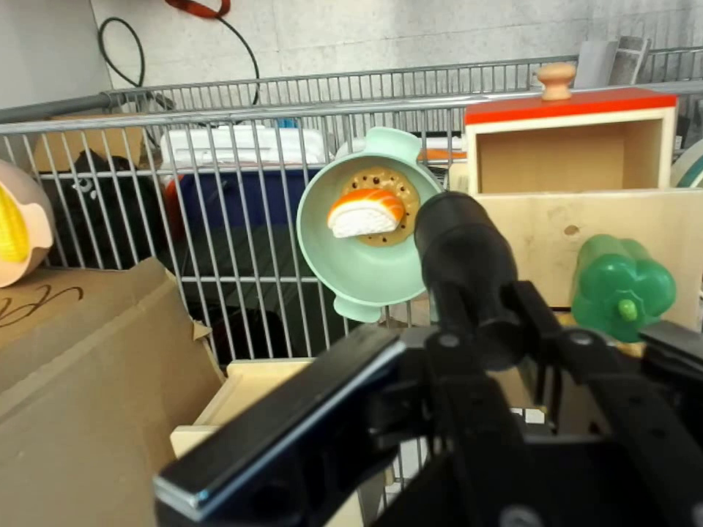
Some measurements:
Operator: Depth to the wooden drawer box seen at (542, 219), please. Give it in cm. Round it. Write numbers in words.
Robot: Thirty-one centimetres.
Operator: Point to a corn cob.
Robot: (1, 215)
